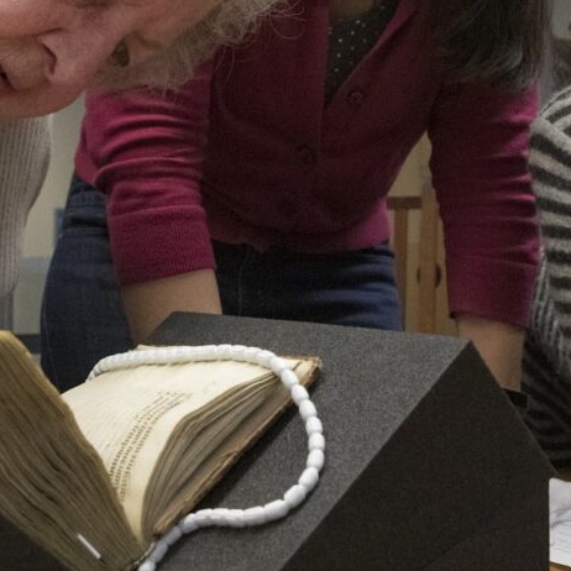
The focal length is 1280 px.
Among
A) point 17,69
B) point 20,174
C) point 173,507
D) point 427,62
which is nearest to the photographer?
point 173,507

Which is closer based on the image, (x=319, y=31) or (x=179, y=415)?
(x=179, y=415)

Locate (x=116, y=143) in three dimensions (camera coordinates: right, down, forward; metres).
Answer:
(-0.18, -0.15, 1.32)

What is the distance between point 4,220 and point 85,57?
0.32 meters

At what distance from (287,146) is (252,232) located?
119mm

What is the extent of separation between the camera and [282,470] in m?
0.68

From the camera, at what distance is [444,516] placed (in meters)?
0.68

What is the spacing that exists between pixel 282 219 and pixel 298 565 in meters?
0.88

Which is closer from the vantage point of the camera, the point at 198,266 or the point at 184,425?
the point at 184,425

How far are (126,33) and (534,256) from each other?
72cm

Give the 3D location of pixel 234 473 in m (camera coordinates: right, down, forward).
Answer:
(-0.03, 0.10, 0.70)

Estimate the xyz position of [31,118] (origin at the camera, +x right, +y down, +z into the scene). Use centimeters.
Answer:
(-21, -14, 108)

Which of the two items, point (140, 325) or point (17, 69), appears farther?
point (140, 325)

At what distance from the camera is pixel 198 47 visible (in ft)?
3.77

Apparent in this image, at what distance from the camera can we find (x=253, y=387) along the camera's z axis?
2.35 ft

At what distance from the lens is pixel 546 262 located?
1230 millimetres

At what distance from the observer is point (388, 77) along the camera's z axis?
144 centimetres

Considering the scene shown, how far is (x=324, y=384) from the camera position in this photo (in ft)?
2.39

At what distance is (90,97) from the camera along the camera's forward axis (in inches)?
50.3

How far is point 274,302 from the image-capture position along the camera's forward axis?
1513 millimetres

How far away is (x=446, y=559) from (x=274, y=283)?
0.85m

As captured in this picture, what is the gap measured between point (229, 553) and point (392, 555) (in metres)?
0.08

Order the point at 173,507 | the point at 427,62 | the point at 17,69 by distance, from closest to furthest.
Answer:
the point at 173,507
the point at 17,69
the point at 427,62
